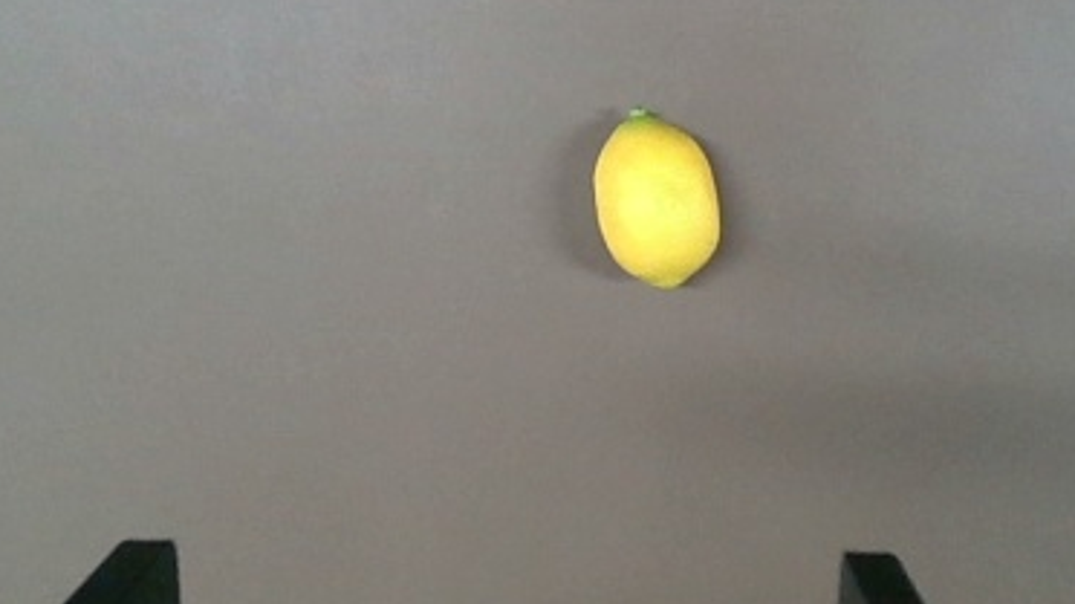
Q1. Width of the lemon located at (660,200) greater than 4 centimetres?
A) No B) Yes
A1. B

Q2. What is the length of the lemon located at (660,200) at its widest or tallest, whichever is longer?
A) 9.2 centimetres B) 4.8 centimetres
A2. A

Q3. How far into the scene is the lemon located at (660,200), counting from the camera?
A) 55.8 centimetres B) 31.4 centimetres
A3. A

